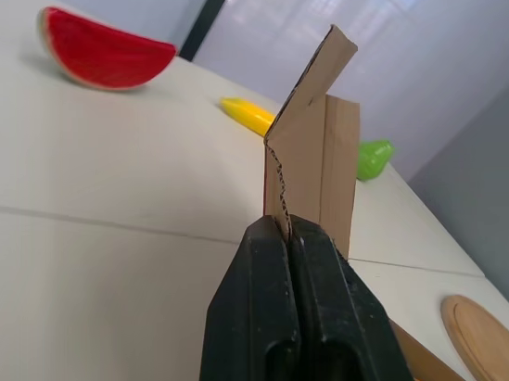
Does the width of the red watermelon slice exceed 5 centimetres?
yep
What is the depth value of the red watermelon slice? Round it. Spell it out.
thirty-seven centimetres
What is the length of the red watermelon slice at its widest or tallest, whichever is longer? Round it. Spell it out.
thirteen centimetres
